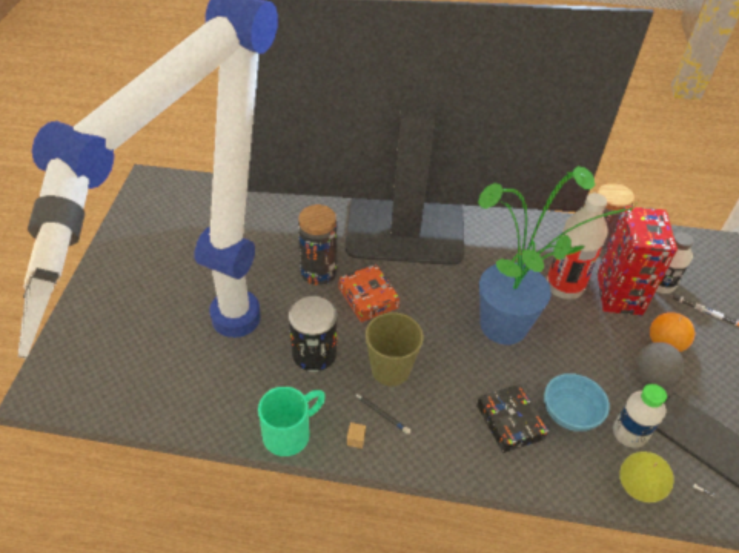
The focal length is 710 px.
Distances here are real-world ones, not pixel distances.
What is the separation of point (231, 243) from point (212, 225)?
0.038 metres

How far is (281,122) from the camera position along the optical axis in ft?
3.868

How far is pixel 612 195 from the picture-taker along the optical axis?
1.282 meters

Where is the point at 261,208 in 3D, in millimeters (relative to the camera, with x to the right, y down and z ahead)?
(-213, -135, 1384)

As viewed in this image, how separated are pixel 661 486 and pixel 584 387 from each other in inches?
7.30

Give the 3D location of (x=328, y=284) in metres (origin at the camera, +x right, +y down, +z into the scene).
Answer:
(-0.074, 0.015, 1.259)

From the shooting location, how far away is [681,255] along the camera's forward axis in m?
1.213

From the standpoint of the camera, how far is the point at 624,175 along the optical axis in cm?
265.9

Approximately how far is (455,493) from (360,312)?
33.4 centimetres

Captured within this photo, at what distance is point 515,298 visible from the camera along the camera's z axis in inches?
44.25

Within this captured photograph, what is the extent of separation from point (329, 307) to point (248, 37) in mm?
417

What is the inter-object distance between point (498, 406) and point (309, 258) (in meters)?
0.392

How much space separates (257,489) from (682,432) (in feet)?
3.546

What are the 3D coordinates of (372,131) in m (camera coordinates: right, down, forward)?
(0.005, -0.243, 1.183)

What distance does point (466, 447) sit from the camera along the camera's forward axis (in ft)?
3.479

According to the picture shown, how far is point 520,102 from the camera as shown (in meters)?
1.126

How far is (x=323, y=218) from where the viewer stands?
1166mm

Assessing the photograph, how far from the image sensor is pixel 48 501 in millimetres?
1746
